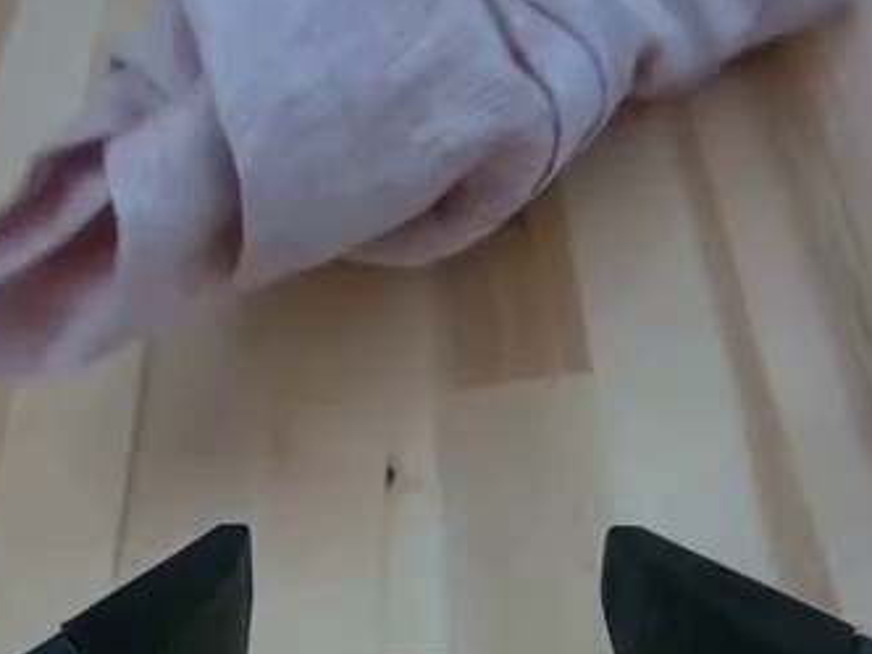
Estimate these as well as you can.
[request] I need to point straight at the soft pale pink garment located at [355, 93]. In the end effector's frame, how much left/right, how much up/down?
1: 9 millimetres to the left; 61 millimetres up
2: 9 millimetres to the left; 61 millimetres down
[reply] 1
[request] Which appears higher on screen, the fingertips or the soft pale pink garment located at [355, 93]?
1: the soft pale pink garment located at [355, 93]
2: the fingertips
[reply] 1
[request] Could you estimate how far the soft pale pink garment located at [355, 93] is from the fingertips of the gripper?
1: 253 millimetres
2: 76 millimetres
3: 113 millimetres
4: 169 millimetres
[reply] 3
